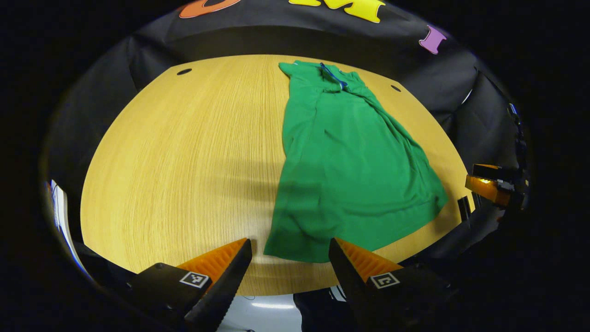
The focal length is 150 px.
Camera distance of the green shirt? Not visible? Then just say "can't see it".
About 7.9 inches
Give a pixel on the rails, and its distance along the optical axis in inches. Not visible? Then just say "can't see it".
can't see it
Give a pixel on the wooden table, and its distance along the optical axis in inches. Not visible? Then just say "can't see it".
[184, 161], 6.5 inches
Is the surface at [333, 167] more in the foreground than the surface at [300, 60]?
Yes
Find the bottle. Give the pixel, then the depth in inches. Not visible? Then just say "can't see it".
can't see it
